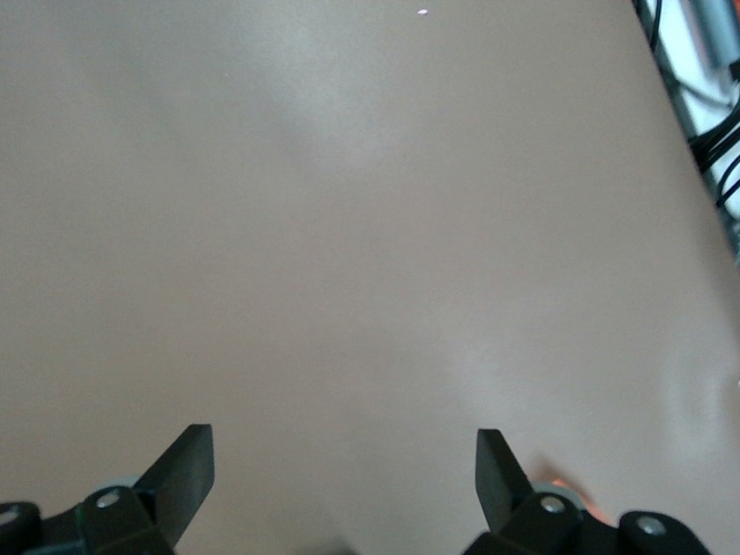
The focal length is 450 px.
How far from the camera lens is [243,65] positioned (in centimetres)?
42.7

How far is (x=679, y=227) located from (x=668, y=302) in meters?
0.08

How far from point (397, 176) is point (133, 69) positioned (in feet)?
0.90

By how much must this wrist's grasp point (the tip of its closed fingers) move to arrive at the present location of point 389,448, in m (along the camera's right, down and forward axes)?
(0.027, 0.115, 0.315)

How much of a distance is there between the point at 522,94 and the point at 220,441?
0.47m

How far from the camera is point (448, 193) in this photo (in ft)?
1.46

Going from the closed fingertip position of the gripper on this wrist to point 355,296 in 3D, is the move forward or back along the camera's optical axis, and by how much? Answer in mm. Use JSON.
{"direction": "forward", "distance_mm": 293}

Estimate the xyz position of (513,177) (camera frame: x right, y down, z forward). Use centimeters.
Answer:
(14.0, -10.4, 44.5)

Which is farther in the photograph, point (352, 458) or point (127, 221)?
point (352, 458)

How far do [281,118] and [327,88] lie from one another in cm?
5.3

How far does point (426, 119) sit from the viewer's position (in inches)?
17.19

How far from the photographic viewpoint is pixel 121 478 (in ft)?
1.57

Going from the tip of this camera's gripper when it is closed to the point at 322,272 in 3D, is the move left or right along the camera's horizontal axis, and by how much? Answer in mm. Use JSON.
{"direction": "left", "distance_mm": 42}

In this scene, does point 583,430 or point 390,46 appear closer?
point 390,46

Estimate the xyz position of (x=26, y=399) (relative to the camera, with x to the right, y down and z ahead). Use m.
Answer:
(-0.365, 0.123, 0.466)

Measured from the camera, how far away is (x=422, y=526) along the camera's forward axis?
491mm

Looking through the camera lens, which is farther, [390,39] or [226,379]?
[226,379]

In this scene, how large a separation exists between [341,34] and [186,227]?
24.1 centimetres

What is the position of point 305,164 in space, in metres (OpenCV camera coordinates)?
(-0.067, -0.116, 0.440)

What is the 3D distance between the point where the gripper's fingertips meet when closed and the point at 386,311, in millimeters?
299

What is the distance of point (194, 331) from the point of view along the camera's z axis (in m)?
0.46

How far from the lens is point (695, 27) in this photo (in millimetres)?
430

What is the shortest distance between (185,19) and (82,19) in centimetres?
9.6

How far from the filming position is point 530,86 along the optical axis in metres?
0.43

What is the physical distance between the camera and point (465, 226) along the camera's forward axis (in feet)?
1.48
